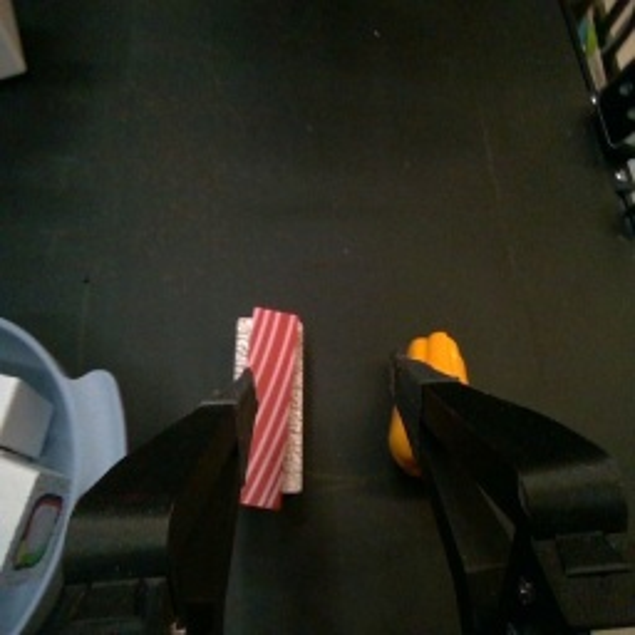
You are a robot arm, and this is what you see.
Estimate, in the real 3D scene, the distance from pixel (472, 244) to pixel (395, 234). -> The vector from pixel (472, 244) to pixel (395, 234) has a length of 4.8 centimetres.
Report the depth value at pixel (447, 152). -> The distance between the lens and pixel (447, 152) is 24.6 centimetres.
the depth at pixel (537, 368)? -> The depth of pixel (537, 368) is 22.0 centimetres.
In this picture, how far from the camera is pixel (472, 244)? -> Judging by eye, pixel (472, 244) is 23.3 centimetres from the camera.
